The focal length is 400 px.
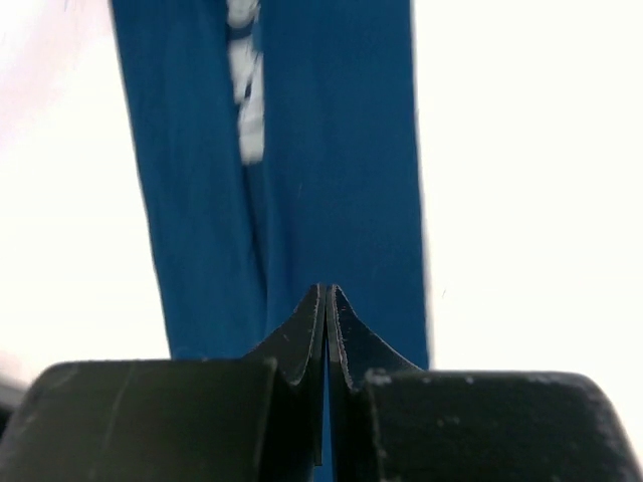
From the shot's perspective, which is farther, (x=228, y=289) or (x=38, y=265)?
(x=38, y=265)

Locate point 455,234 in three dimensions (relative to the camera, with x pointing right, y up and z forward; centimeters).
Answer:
(7.7, 0.8, 24.2)

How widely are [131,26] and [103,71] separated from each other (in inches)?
1.72

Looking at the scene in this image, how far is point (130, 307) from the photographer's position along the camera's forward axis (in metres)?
0.330

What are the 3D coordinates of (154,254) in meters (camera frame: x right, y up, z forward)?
(-0.139, -0.006, 0.312)

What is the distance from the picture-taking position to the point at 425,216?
0.807 ft

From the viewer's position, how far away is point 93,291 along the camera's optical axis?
34.1 centimetres

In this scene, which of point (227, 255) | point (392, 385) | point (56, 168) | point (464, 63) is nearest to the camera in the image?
point (392, 385)

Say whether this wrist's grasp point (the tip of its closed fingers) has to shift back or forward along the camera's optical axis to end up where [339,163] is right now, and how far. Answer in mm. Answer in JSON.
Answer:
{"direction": "forward", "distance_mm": 107}

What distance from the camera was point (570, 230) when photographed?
8.73 inches

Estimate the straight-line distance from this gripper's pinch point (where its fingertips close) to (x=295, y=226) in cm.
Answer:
12.8

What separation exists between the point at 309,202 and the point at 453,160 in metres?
0.095

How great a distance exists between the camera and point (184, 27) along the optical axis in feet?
0.929

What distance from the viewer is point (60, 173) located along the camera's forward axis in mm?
340

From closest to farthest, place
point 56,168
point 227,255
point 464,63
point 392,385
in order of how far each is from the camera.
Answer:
1. point 392,385
2. point 464,63
3. point 227,255
4. point 56,168

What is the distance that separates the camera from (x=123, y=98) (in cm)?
31.1

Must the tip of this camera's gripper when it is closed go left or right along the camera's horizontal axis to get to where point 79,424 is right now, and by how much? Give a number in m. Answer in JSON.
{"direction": "left", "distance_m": 0.018}

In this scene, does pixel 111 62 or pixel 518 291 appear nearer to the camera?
pixel 518 291

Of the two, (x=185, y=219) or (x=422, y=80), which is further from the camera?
(x=185, y=219)

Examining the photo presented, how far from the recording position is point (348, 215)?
0.258 metres

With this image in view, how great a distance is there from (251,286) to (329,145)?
0.114 m

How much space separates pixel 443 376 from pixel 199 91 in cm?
29.9

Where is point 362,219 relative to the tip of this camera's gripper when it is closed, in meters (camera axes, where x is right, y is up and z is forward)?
(0.022, 0.036, 0.106)

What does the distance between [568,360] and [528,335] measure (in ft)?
0.083

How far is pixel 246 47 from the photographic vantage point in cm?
26.9

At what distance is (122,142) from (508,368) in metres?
0.349

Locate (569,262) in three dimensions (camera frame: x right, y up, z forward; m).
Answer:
(0.137, -0.009, 0.223)
